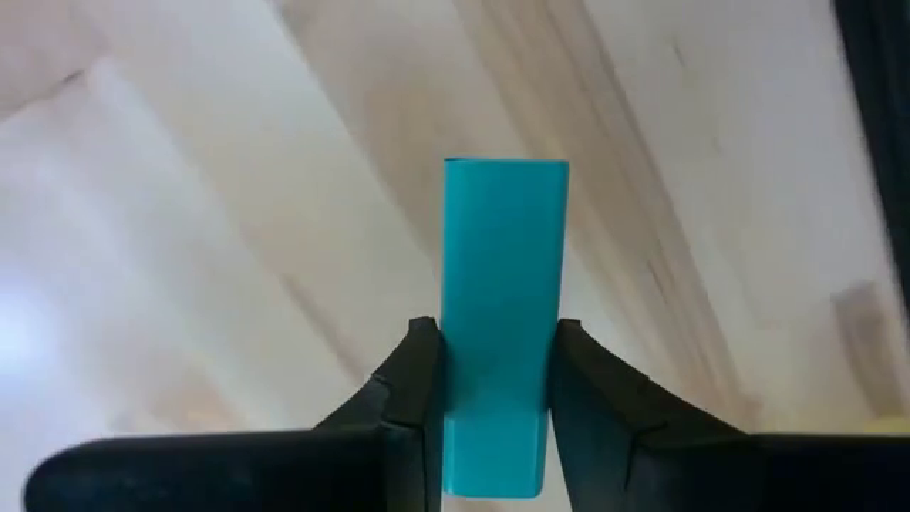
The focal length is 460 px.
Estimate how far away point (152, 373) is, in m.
0.157
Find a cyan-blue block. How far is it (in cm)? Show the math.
Position in the image: (504, 201)
Opposite edges: (441, 327), (553, 330)
Size in pixels = sqrt((553 - 441)**2 + (330 - 327)**2) = 112 px
Real size ~ 2.3 cm
Depth = focal length * real size / size in pixels = 460 * 2.3 / 112 = 9.4 cm
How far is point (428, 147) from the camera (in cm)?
13.9
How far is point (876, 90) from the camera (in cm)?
14.2
